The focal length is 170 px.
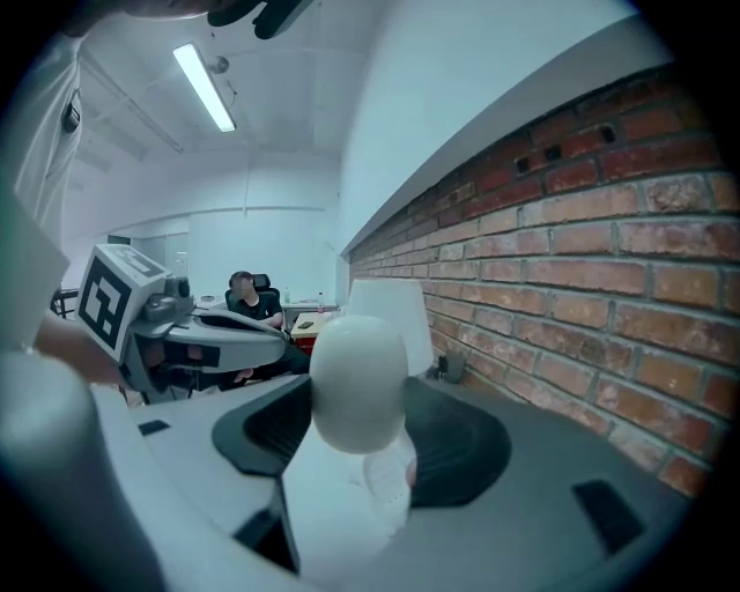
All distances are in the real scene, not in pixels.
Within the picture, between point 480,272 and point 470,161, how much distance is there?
330 mm

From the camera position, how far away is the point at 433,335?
1.991 feet

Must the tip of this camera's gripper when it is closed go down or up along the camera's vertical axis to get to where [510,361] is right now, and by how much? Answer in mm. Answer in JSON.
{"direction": "down", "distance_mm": 95}

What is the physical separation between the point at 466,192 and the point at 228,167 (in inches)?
127.97

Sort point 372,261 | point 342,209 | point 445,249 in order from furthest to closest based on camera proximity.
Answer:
1. point 342,209
2. point 372,261
3. point 445,249

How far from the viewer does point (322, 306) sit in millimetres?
1653

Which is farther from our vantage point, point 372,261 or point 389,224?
point 372,261

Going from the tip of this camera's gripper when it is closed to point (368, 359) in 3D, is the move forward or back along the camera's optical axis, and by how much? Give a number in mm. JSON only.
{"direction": "back", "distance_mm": 22}

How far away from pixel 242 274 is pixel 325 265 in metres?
1.294

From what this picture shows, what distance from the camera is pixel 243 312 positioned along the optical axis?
1.274m

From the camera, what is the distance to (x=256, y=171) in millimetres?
2045

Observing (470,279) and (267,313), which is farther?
(267,313)

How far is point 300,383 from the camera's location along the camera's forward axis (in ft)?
0.259

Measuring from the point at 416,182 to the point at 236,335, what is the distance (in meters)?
0.615

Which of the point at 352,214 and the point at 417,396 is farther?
the point at 352,214

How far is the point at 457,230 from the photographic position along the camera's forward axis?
48.2 cm

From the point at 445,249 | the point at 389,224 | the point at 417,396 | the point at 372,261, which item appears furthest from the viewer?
the point at 372,261

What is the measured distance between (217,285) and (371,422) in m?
2.954

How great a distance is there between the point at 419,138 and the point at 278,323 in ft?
4.716

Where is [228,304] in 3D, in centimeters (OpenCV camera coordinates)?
(-115.3, 8.3, 127.9)

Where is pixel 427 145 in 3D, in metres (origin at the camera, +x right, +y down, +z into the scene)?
(0.169, -0.395, 0.361)

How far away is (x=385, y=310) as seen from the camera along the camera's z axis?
0.977 ft

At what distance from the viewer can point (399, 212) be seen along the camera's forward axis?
870 millimetres

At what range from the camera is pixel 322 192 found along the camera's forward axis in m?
2.337

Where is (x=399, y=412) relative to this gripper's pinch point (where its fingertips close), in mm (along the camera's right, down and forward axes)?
(28, 13, -20)

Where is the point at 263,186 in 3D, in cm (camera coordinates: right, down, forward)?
(-146.5, -158.9, 211.4)

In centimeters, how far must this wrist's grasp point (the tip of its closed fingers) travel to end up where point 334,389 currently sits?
2.7
